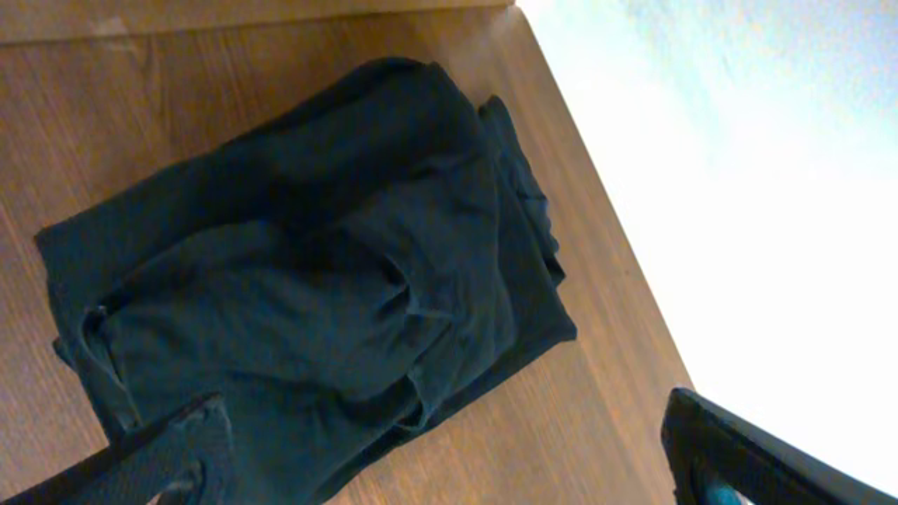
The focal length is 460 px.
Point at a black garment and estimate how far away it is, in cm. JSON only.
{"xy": [319, 274], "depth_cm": 26.8}
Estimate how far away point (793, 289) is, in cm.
44.3
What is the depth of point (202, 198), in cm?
25.4
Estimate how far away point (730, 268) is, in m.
0.482
